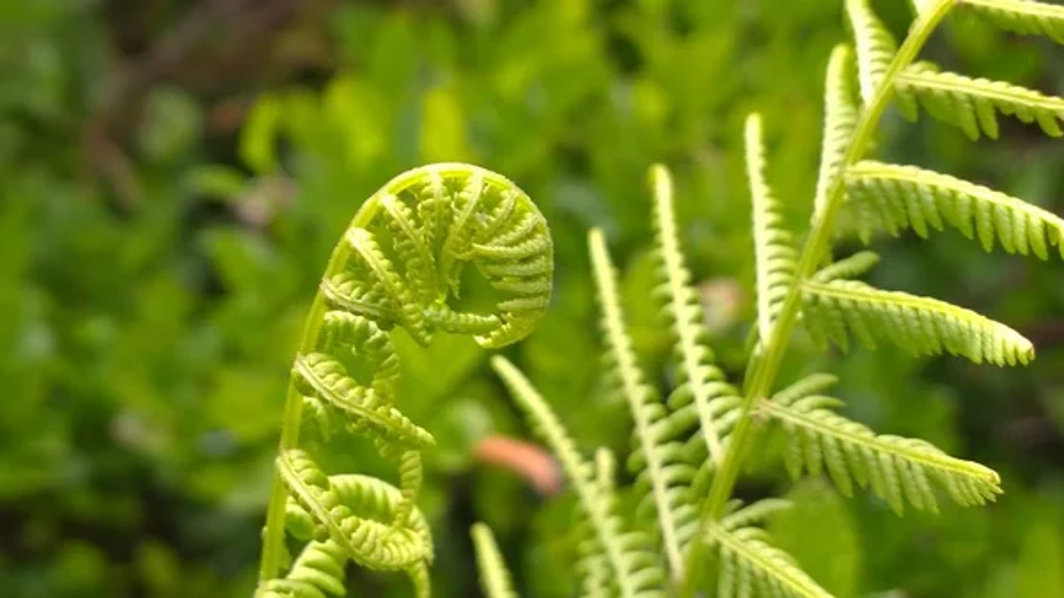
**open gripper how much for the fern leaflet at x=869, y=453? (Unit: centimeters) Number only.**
1.3

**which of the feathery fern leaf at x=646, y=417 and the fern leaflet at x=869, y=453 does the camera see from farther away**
feathery fern leaf

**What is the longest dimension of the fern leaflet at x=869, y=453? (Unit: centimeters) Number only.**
4.9

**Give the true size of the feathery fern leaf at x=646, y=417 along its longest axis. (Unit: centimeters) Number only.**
8.1

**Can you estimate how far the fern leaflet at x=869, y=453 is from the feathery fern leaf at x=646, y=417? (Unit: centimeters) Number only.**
7.8

